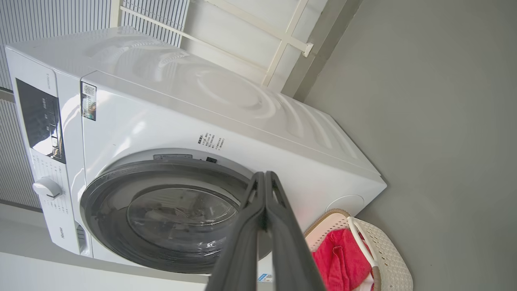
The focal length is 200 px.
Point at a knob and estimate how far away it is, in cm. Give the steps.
Location: (46, 188)
Opposite edges: (38, 180), (55, 196)
Size in the image = sqrt((55 - 38)^2 + (196 - 180)^2) = 23 px
Actual size: about 5.2 cm
Depth = focal length * actual size / size in the image = 200 * 5.2 / 23 = 45.2 cm
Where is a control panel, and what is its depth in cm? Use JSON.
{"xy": [38, 117], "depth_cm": 35.9}
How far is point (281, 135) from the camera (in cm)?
48.3
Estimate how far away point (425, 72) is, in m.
0.54
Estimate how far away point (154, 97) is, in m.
0.38
